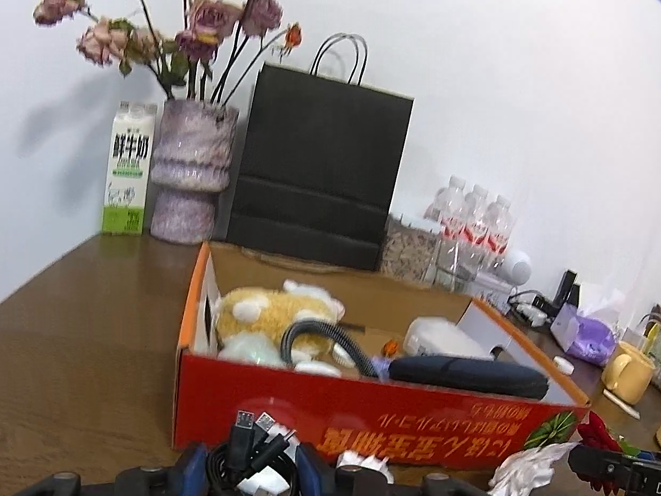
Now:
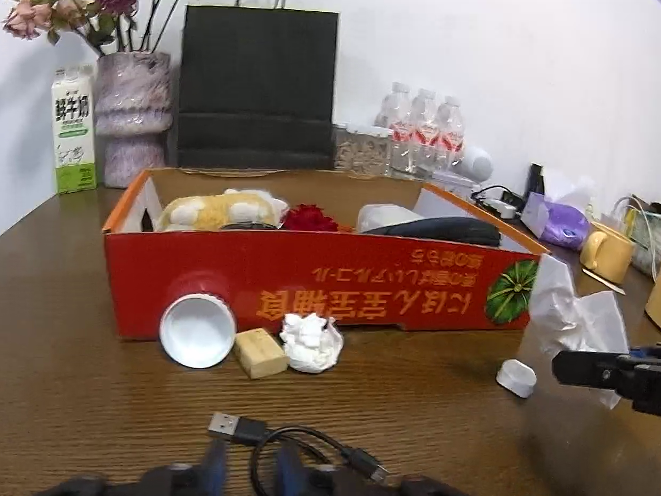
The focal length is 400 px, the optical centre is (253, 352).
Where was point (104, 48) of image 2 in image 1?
[174, 91]
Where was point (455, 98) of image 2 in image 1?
[506, 199]
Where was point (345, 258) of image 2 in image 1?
[410, 408]
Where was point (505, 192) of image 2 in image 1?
[537, 297]
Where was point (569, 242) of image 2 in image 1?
[593, 358]
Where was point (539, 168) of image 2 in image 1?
[573, 275]
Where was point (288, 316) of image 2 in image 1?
[346, 453]
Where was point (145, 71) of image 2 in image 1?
[212, 125]
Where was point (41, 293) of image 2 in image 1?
[84, 364]
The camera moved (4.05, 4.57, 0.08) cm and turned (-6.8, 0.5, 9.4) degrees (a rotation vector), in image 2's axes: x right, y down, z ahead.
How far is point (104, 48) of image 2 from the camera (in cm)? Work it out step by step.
In image 1: (174, 91)
Lens distortion: too large to triangulate
Estimated depth: about 48.3 cm
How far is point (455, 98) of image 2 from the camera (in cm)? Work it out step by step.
In image 1: (506, 199)
Lens distortion: too large to triangulate
Estimated depth: about 62.2 cm
